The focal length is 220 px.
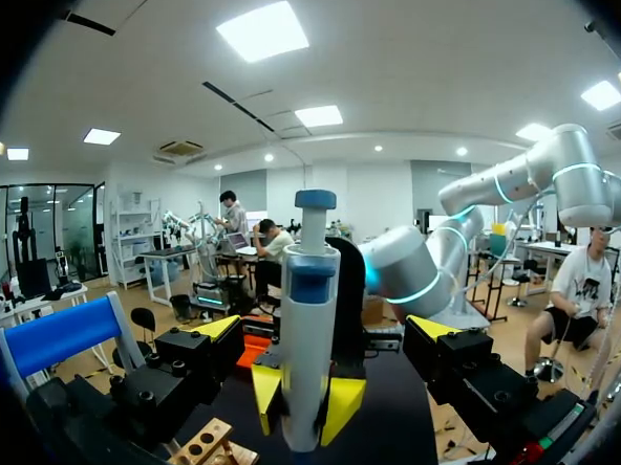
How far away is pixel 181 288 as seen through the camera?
338.7cm

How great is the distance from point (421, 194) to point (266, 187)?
3966 mm

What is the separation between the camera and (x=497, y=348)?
1.243 meters

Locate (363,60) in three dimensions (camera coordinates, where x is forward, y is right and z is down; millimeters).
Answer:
(1609, 477, -1654)

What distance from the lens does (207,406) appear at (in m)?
0.328

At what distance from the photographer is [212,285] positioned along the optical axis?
2.627m

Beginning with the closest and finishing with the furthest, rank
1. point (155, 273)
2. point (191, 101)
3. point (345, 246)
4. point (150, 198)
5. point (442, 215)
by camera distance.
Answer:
point (345, 246)
point (191, 101)
point (155, 273)
point (150, 198)
point (442, 215)

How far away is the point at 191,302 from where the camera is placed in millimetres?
2572

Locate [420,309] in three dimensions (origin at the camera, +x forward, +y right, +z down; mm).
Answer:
(302, 170, 120)

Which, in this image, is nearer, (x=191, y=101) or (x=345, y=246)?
(x=345, y=246)

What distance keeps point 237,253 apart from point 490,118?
4.020 m

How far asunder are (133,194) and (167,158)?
1.040m

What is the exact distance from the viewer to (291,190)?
5696mm

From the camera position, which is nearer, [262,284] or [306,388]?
[306,388]

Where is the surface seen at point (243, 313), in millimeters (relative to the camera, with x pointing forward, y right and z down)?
(2489, -814, 978)

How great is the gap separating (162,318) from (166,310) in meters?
0.299

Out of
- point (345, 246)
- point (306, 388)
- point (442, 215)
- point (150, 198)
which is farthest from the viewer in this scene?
point (442, 215)

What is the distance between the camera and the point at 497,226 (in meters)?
3.208

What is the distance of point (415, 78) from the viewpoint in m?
1.770

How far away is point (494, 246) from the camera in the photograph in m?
1.870

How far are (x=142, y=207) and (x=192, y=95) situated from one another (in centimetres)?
311.9

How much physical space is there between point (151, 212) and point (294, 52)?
4.378 metres

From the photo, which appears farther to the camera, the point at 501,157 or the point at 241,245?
the point at 501,157
